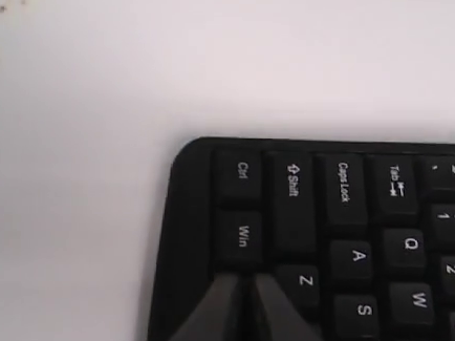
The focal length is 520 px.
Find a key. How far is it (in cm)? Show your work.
Location: (294, 224)
Opposite edges: (271, 204), (312, 203)
Size in the image = √((312 − 271)² + (204 − 203)²) = 41 px
Real size ≈ 1.5 cm
Depth = focal length × real size / size in the image = 520 × 1.5 / 41 = 19.0 cm
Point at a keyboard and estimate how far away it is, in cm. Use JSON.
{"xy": [412, 251], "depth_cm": 18.1}
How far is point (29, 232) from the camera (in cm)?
19.2
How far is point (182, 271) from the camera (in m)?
0.18
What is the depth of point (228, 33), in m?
0.23
